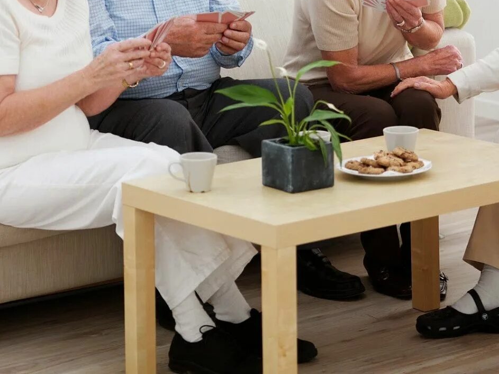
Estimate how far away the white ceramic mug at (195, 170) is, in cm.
397.3
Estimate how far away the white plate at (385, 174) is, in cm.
413.3
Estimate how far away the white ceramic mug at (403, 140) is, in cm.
450.1
